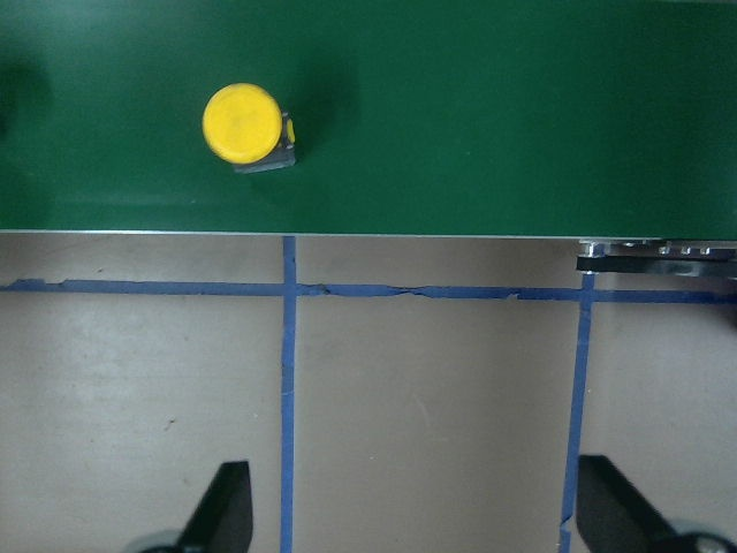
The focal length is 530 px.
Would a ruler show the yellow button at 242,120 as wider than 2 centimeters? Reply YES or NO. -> YES.
